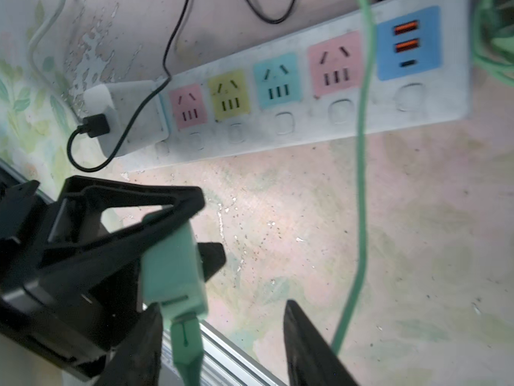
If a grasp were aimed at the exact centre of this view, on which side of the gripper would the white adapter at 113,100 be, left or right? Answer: Left.
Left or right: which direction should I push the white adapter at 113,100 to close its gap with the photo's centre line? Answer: Right.
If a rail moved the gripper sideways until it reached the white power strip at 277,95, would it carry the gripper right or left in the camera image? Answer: Right.
